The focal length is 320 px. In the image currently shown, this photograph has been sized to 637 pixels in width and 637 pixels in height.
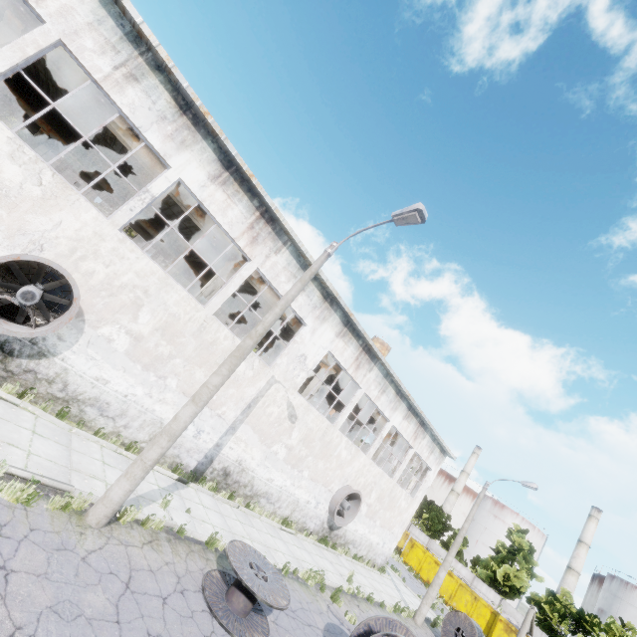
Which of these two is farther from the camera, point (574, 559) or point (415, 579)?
point (574, 559)

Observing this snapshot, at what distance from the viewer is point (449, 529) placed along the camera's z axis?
4322 cm

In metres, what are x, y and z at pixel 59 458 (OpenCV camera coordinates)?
(-6.53, 3.52, 8.02)

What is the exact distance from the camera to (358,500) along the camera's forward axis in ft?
63.0

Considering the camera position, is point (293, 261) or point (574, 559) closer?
point (293, 261)

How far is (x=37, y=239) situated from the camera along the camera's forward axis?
8.82m

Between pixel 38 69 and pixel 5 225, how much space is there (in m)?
15.6

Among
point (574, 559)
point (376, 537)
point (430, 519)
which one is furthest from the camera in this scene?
point (574, 559)

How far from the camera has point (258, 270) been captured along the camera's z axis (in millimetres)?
13141

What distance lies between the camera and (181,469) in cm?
1217

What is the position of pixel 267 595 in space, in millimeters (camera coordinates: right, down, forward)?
(-1191, 6439, 7398)

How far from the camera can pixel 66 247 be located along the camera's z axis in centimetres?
923

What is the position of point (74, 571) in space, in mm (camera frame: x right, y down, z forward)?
(-4261, 4418, 5555)

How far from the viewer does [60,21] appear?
27.2 feet

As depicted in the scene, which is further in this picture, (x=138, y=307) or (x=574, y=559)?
(x=574, y=559)

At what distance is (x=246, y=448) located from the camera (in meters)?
14.2

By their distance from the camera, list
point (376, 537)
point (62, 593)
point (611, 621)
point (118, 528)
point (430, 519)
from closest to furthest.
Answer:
point (62, 593), point (118, 528), point (376, 537), point (611, 621), point (430, 519)

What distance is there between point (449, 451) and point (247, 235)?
22.9m

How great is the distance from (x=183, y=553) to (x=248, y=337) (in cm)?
582

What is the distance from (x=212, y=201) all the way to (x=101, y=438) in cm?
876

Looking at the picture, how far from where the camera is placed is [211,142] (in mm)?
11023

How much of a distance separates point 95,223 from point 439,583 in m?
24.7

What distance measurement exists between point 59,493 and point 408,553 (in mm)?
38723
